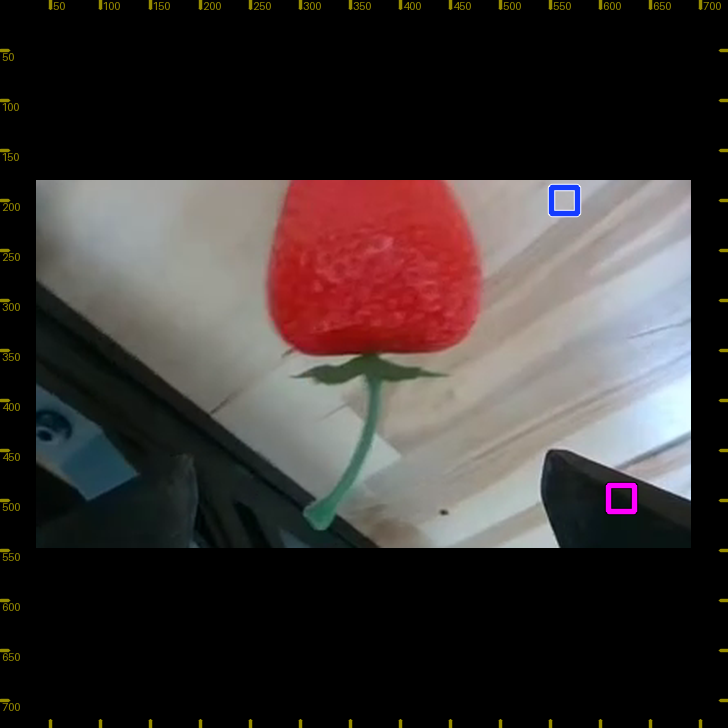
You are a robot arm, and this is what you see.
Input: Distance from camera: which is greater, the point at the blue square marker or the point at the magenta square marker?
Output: point at the blue square marker
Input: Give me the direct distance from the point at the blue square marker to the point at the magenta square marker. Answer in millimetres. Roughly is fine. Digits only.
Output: 63
